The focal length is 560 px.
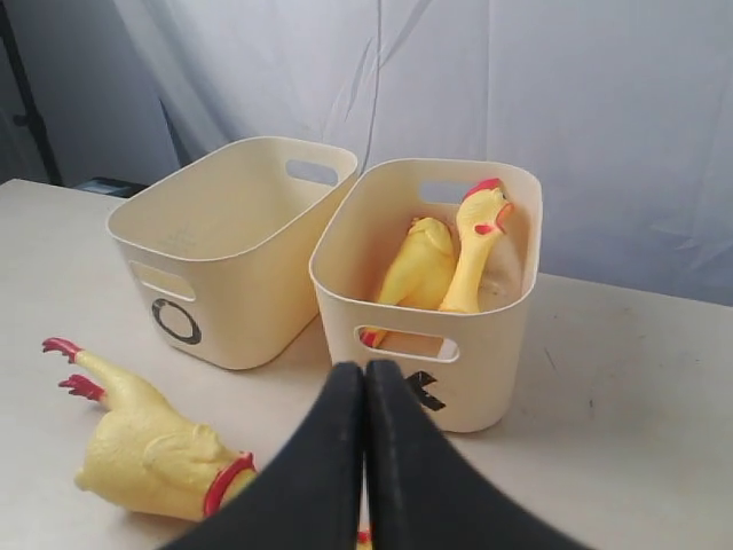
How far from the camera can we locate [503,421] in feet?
1.608

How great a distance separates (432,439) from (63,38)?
1282 millimetres

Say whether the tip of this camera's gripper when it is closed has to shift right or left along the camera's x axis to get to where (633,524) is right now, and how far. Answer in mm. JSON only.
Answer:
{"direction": "right", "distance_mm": 190}

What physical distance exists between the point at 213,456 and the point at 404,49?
0.555m

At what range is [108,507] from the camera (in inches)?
17.53

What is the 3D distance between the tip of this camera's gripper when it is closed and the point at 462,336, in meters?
0.288

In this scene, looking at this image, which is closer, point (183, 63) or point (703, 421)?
point (703, 421)

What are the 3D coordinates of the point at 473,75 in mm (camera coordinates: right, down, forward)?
(137, -222, 711)

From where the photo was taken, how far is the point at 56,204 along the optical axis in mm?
908

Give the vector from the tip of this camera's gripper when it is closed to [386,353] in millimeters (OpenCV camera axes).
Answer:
(15, 44, 311)

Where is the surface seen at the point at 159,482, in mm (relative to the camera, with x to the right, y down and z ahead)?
(-138, 156, 384)

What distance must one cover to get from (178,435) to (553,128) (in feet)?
1.815

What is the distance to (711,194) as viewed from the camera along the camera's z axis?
660 millimetres

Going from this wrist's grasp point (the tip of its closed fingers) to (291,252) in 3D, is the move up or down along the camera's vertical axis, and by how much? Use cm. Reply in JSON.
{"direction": "up", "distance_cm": 3.3}

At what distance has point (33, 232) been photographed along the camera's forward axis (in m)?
0.835

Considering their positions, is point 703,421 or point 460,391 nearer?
point 460,391

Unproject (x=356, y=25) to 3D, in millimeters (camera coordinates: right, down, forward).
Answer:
(-10, -298, 749)

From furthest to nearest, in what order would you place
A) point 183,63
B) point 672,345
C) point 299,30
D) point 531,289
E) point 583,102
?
point 183,63, point 299,30, point 583,102, point 672,345, point 531,289

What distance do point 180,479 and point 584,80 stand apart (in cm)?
58.1

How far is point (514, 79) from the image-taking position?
2.266 feet

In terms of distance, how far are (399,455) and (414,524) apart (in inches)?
0.68

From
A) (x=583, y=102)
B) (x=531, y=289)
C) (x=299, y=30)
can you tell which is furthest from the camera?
(x=299, y=30)

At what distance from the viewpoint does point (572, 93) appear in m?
0.669

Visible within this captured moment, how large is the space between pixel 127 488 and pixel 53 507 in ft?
0.353

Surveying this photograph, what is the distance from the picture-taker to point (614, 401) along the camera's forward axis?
500 mm

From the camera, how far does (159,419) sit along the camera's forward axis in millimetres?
406
